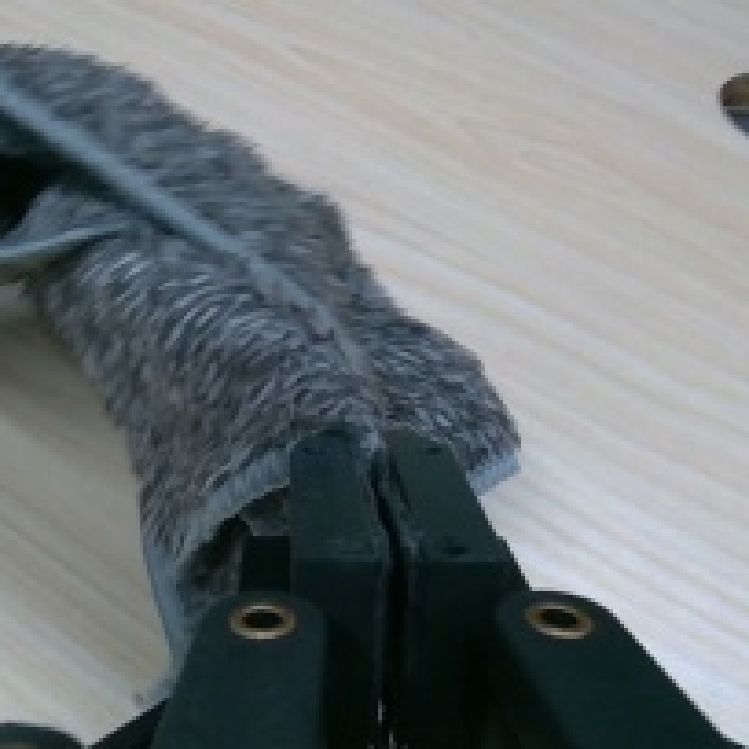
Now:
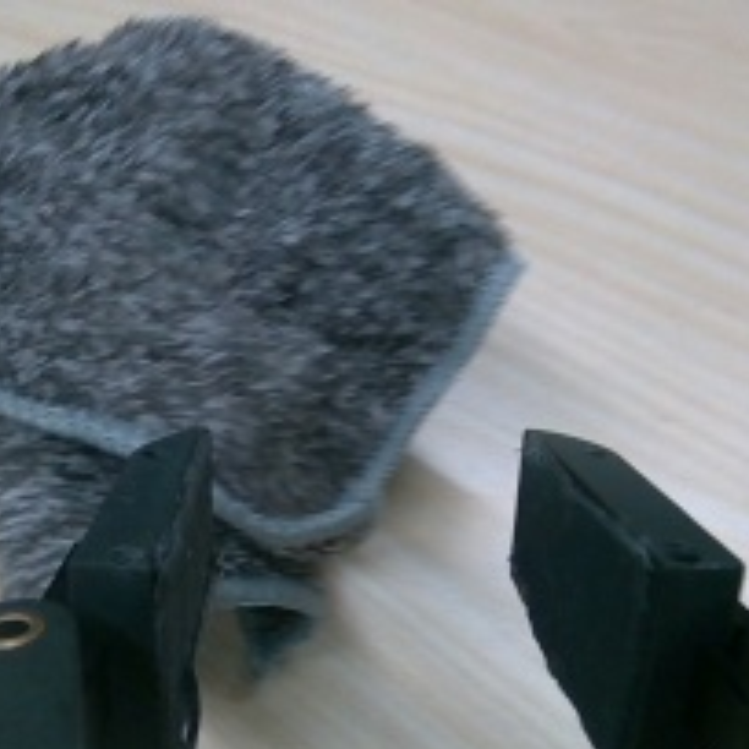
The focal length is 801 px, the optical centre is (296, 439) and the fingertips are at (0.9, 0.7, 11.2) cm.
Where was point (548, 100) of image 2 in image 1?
[448, 205]
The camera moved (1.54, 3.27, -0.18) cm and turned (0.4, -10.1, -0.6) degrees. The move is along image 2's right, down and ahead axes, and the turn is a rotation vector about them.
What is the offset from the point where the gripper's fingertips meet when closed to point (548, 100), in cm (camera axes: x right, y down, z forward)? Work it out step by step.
In image 1: (448, 205)
Lens distortion: small
Without the rotation = (448, 205) rotated by (-0.4, 10.1, 0.6) degrees = (603, 202)
Shift in y = 202 - 100 = 102 px
Pixels from centre = 202 - 439 = -237 px
Depth = (focal length × move down - pixels from centre × move ahead) / shift = (801 × 3.27 - (-237) × (-0.18)) / 102 = (2619.27 - 42.66) / 102 = 2576.61 / 102 = 25.3 cm
Right of the camera = (x - centre x) × depth / focal length = (548 - 296) × 25.3 / 801 = 8.0 cm
Down from the camera = (y - centre y) × depth / focal length = (100 - 439) × 25.3 / 801 = -10.7 cm
Offset = (right, down, depth) - fingertips = (8.0, -10.7, 25.3) - (0.9, 0.7, 11.2) = (7.1, -11.4, 14.1) cm
Between the fingers? no
